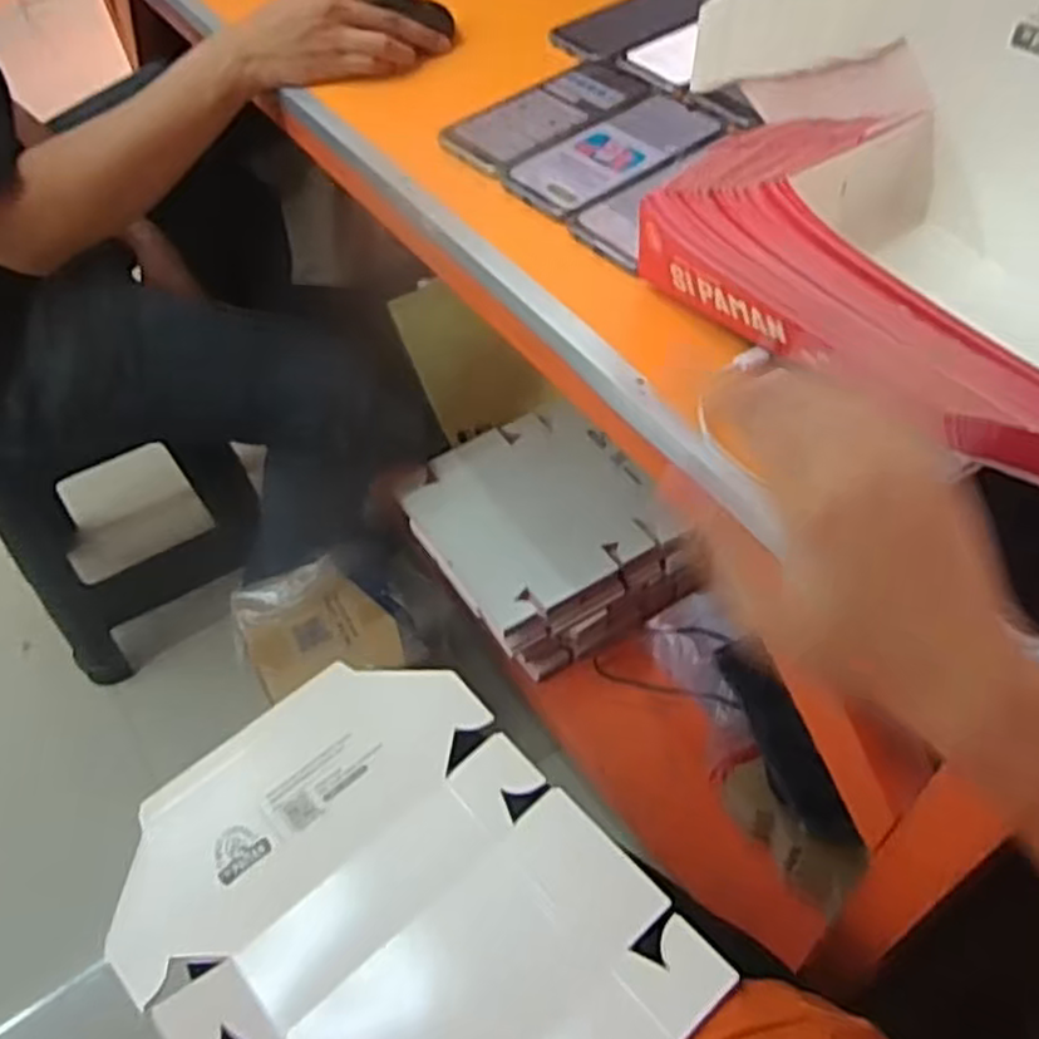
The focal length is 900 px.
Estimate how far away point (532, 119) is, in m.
0.729
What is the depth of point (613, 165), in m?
0.680
